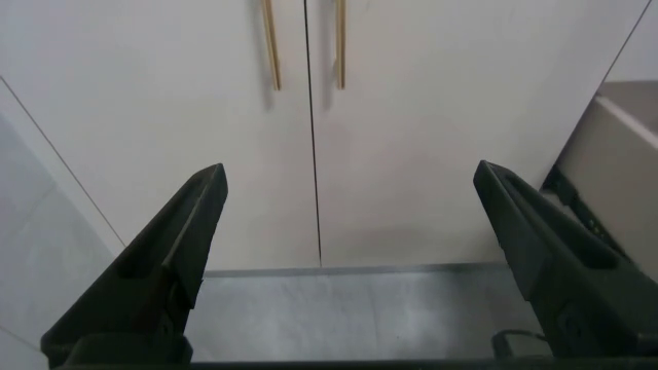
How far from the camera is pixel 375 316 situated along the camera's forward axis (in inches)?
32.27

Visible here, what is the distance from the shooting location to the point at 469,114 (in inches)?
19.82

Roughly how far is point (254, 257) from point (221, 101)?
388mm

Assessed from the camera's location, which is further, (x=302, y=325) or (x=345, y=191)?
(x=302, y=325)

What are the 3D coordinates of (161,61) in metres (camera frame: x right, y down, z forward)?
(-0.213, -0.162, 0.420)

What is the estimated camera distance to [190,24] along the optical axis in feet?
1.284

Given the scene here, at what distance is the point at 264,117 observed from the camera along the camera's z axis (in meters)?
0.489

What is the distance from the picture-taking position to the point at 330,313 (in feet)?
2.710

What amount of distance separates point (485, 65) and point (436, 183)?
223 mm

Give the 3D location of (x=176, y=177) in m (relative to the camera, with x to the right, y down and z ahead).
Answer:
(-0.257, -0.019, 0.557)

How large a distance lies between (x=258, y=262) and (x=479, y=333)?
54.4 cm

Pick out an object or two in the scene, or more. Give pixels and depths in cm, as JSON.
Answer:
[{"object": "cupboard doors", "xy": [432, 154], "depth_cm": 55.7}]

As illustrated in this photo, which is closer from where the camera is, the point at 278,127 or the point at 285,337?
the point at 278,127

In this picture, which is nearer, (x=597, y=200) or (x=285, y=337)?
(x=597, y=200)

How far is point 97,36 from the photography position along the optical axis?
1.293ft

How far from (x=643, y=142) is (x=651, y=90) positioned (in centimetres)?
12.2

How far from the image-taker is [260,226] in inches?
26.19

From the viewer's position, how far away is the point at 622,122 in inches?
18.37
